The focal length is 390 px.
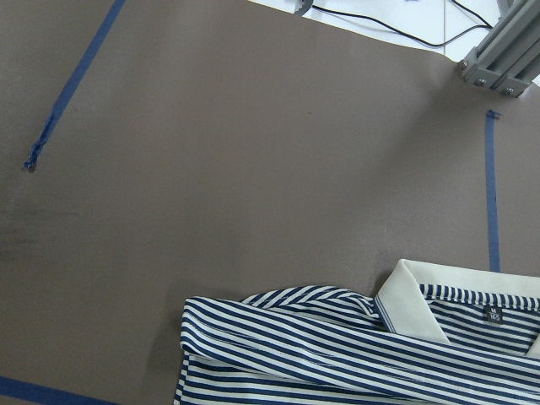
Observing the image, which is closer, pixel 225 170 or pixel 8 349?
pixel 8 349

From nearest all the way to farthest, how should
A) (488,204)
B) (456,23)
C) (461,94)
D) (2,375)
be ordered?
(2,375), (488,204), (461,94), (456,23)

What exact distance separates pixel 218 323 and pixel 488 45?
375 mm

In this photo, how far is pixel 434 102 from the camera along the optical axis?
1.348 feet

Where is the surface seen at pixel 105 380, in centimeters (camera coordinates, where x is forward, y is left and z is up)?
(25.7, 10.8, -11.6)

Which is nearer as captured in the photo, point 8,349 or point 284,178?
point 8,349

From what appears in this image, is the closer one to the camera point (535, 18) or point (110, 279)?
point (110, 279)

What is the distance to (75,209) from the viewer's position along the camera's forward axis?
0.300m

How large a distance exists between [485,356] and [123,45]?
408mm

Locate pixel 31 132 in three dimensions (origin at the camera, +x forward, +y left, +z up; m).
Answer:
(0.320, 0.195, 0.060)

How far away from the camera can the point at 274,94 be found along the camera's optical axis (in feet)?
1.246

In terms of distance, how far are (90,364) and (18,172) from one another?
6.24 inches

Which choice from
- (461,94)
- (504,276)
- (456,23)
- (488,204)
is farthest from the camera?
(456,23)

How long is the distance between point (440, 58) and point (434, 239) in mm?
221

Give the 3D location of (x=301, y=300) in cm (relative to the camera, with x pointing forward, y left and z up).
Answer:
(29.8, -2.4, -7.3)

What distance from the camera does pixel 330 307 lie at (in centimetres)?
29.8

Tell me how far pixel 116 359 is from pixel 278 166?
0.643 ft

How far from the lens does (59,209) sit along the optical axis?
0.978 feet

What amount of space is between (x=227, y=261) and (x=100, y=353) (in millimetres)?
106

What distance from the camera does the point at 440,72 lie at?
1.414ft

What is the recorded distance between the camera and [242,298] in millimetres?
295

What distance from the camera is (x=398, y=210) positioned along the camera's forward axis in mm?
350

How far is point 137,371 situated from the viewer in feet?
0.862
